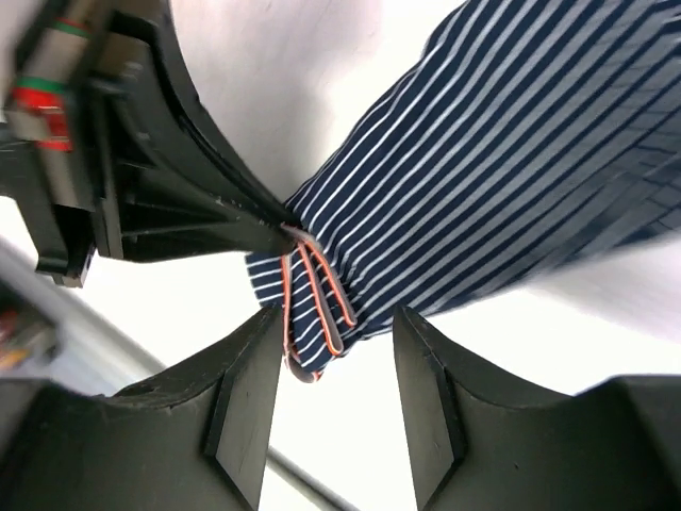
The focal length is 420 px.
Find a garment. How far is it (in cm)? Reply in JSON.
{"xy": [518, 157], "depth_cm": 15.2}
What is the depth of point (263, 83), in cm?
20.9
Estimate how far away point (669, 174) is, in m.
0.124
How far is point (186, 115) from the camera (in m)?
0.154
